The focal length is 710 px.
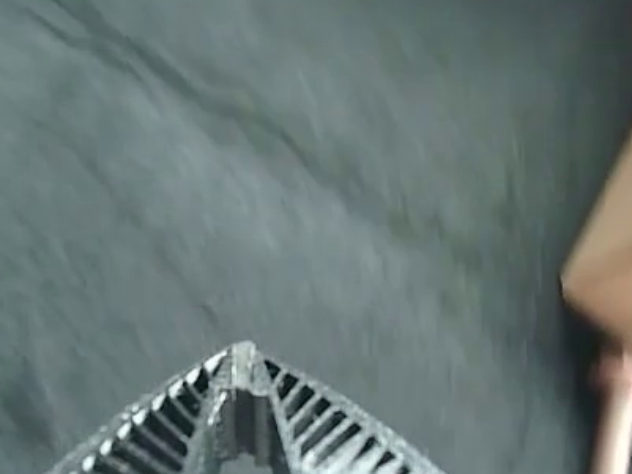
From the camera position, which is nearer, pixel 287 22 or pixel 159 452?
pixel 159 452

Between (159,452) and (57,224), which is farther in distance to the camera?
(57,224)

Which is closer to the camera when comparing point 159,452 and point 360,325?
point 159,452

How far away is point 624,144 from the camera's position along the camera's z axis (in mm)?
257

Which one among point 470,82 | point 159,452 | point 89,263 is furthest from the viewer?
point 470,82

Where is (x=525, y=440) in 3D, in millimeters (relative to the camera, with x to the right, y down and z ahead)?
(57, 55, 191)

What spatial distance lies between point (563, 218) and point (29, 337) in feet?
0.539

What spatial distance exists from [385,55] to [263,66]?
0.043m

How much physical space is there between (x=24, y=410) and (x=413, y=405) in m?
0.094

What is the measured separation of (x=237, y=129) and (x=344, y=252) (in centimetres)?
4.6

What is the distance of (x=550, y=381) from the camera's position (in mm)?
202

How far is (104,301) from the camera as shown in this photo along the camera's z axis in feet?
0.560

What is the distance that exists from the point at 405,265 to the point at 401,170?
0.104 feet

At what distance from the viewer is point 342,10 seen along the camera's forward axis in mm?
235

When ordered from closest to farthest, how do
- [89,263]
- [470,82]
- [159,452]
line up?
[159,452] < [89,263] < [470,82]

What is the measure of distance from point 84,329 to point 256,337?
0.041 meters

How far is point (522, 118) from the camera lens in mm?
244

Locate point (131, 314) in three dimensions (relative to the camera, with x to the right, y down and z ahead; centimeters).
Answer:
(-4.4, 1.9, 17.1)

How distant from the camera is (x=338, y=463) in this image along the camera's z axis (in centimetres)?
9.8

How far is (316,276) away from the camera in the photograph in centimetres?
19.3

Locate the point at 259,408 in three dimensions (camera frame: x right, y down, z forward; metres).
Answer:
(-0.009, 0.028, 0.115)

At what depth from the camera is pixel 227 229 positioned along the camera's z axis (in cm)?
19.0

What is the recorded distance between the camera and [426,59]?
0.240 m
